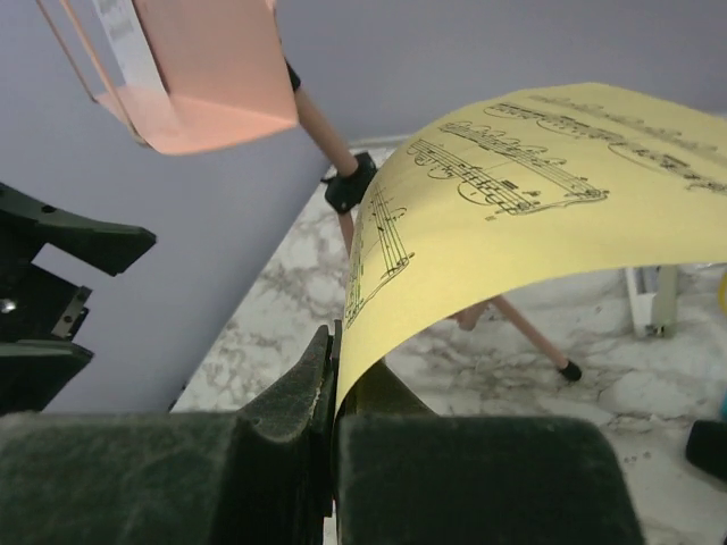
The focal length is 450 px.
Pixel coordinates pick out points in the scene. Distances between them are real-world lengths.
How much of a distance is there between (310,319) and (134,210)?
0.372 metres

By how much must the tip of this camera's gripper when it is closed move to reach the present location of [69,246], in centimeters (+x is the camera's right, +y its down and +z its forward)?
(-20.6, -4.0, 16.5)

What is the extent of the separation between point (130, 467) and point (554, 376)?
53.8 centimetres

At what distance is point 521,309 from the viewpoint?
1.891 feet

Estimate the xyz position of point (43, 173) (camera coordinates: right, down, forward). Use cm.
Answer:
(-50.6, -16.1, 68.8)

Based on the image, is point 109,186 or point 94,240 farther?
point 109,186

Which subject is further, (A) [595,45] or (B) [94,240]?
(A) [595,45]

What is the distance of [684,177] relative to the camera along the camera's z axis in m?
0.095

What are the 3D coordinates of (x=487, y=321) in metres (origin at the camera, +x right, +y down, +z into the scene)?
(0.161, 0.061, 0.592)

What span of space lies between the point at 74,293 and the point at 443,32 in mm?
648

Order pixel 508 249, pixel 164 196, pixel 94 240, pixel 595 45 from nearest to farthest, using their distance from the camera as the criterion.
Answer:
pixel 508 249, pixel 94 240, pixel 595 45, pixel 164 196

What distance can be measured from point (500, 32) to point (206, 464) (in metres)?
0.758

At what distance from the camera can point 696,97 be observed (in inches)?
23.21

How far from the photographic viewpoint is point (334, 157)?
364mm

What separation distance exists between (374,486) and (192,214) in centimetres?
91.5

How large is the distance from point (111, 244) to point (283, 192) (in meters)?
0.722

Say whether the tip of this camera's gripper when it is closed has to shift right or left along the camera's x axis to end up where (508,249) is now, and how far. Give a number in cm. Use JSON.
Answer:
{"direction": "right", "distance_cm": 3.2}

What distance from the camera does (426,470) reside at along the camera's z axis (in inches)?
1.25

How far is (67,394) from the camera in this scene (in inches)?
29.99

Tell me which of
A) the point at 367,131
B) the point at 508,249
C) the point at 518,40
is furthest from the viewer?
the point at 367,131

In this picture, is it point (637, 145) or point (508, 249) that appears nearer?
point (508, 249)

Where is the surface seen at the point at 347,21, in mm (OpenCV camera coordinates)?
(-36, -453, 786)

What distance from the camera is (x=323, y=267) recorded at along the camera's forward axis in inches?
33.07

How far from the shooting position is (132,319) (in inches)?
32.20

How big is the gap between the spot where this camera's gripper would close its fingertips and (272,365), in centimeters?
64.9

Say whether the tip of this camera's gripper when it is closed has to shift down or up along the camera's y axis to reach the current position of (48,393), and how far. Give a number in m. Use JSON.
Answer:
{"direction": "down", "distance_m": 0.052}

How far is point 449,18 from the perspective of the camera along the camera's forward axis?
26.79 inches
